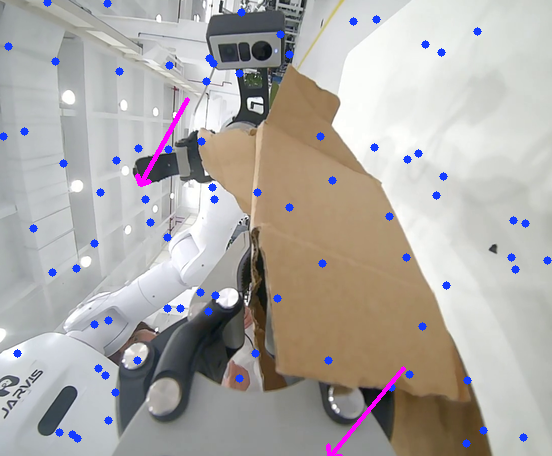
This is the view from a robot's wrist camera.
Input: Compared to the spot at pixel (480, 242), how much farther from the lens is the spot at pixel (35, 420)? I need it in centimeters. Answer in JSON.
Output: {"estimate_cm": 5.7}
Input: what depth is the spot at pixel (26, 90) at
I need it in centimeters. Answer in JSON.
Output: {"estimate_cm": 301.7}
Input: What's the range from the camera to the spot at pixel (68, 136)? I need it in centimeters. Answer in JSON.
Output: {"estimate_cm": 390.1}
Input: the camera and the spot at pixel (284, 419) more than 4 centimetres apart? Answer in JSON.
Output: {"estimate": true}
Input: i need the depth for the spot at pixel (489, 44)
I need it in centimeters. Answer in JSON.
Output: {"estimate_cm": 20.5}
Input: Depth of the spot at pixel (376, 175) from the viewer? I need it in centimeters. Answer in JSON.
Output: {"estimate_cm": 39.2}
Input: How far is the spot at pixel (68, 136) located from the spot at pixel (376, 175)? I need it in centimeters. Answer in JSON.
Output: {"estimate_cm": 539.2}
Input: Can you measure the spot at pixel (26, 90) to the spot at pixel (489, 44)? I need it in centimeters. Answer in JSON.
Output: {"estimate_cm": 504.7}
